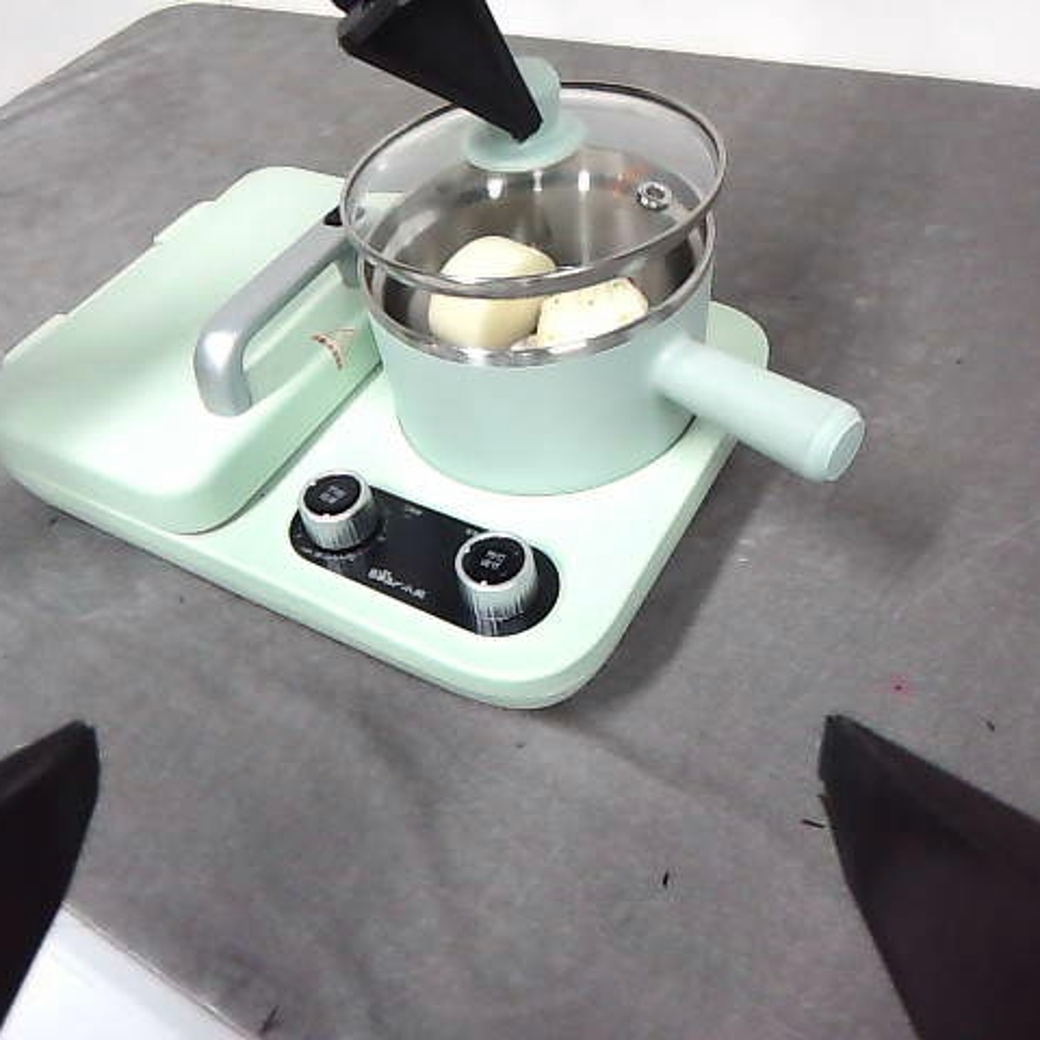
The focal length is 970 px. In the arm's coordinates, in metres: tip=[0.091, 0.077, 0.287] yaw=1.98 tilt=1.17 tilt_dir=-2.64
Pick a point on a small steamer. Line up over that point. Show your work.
Small steamer: pixel (540, 412)
Going straight down, the gripper lands: below the picture
Offset right in the picture ≈ 0.003 m
Offset up in the picture ≈ 0.253 m
Picture right, in the arm's axes = (cos(yaw), sin(yaw)) = (cos(1.98), sin(1.98)) = (-0.398, 0.917)
Picture up, in the arm's axes = (-sin(yaw), cos(yaw)) = (-0.917, -0.398)
Move = offset right × picture right + offset up × picture up = 0.003 × (-0.398, 0.917) + 0.253 × (-0.917, -0.398) = (-0.233, -0.098) m
New position = tip + move = (0.091, 0.077) + (-0.233, -0.098) = (-0.142, -0.021) m
Length of the move = √((-0.233)² + (-0.098)²) = 0.253 m
Lined up already (within 0.02 m)? 0.253 ≥ 0.02, so no
